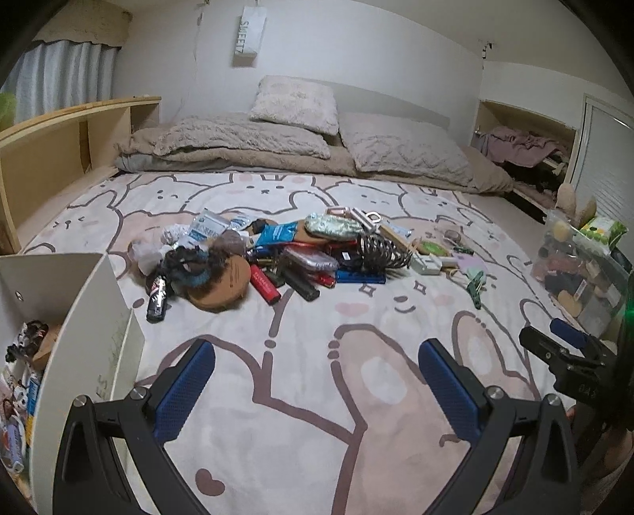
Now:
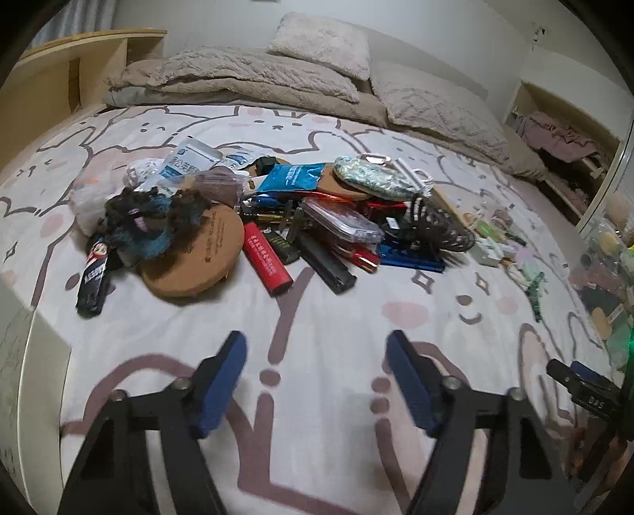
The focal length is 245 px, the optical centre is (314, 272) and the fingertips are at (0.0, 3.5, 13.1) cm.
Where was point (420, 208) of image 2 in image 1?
[363, 244]
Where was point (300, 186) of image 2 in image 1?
[282, 240]
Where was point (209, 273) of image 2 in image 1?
[233, 293]
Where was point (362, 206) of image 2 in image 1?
[325, 247]
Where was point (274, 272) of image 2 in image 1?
[270, 291]
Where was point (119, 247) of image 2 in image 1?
[173, 281]
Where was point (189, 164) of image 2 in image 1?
[209, 229]
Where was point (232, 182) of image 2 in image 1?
[240, 241]
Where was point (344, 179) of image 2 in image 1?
[311, 231]
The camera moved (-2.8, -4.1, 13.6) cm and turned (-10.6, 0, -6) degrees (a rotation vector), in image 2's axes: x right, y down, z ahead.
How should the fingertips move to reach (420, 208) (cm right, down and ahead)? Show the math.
Same point in image 1: (363, 244)
Lens distortion: too large to triangulate
Estimated depth: about 24.7 cm
Right of the camera: about 11.8 cm
Down from the camera: about -7.0 cm
Offset = (right, down, depth) - fingertips = (11.8, -7.0, 24.7) - (0.0, 3.5, 13.1) = (11.8, -10.5, 11.6) cm
Is that point where the fingertips would close? no
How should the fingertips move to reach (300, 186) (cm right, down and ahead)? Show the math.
Same point in image 1: (282, 240)
Lens distortion: small
Without the rotation = (282, 240) rotated by (10.6, 0, 6) degrees = (287, 189)
Shift in x = 287 - 300 = -13 px
Pixels from centre = 287 - 314 = -27 px
Depth = (focal length * move right - pixels from centre * move ahead) / shift = (245 * (-2.8) - (-27) * 13.6) / (-13) = (-686 - (-367.2)) / (-13) = -318.8 / (-13) = 24.5 cm
Right of the camera: about -1.5 cm
Down from the camera: about -9.0 cm
Offset = (right, down, depth) - fingertips = (-1.5, -9.0, 24.5) - (0.0, 3.5, 13.1) = (-1.5, -12.5, 11.4) cm
Is that point where the fingertips would close? no
